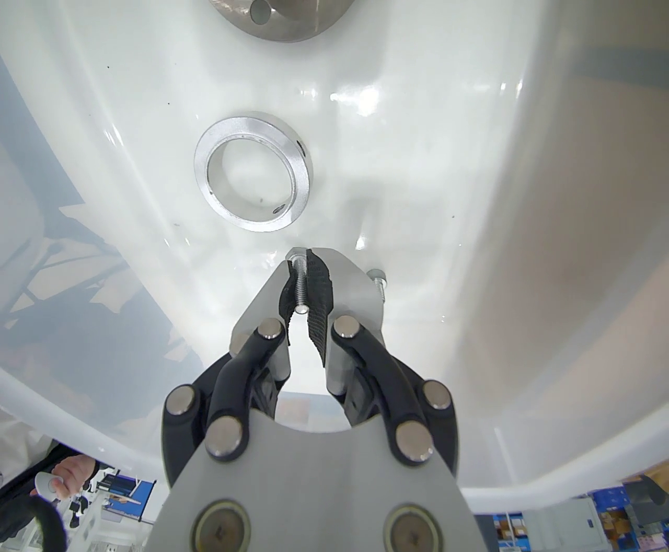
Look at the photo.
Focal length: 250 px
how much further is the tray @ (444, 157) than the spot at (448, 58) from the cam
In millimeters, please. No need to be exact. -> 21 millimetres.
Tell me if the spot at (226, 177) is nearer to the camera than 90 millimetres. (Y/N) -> N.
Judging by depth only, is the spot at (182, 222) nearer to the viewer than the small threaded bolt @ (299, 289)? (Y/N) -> N.
